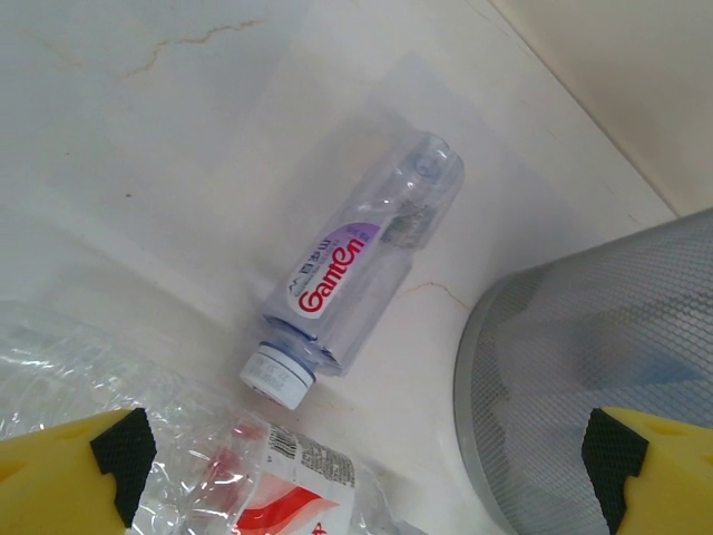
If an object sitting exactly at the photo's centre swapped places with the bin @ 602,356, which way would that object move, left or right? Right
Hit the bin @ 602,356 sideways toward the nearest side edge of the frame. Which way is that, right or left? Right
